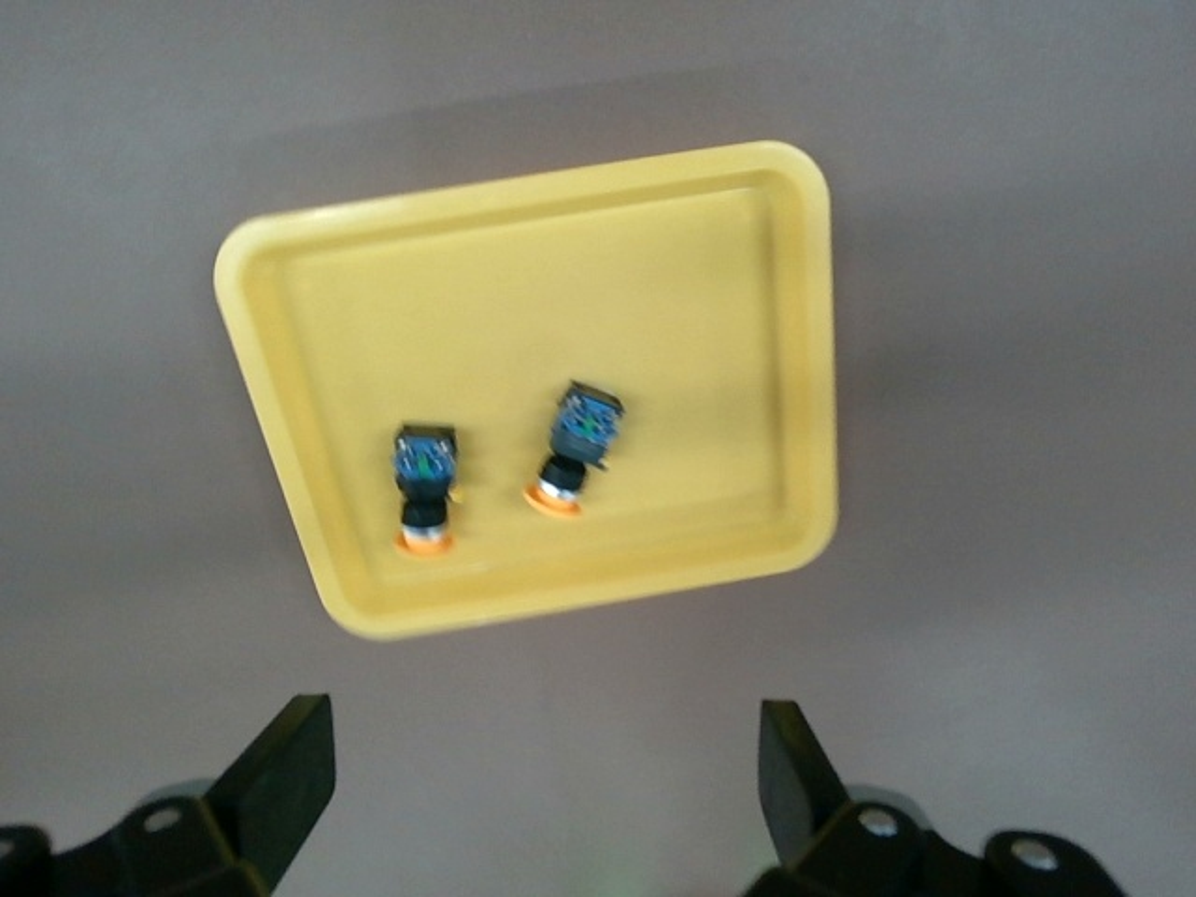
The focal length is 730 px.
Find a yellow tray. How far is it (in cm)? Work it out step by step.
Position in the image: (662, 281)
Opposite edges: (265, 437), (832, 347)
Size in pixels = √((832 − 265)² + (437 − 347)²) = 574 px
True size ≈ 33.3 cm
Distance from the camera = focal length × true size ÷ size in pixels = 730 × 33.3 ÷ 574 = 42.4 cm
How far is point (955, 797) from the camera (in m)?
0.60
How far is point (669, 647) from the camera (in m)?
0.52
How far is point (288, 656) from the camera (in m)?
0.50
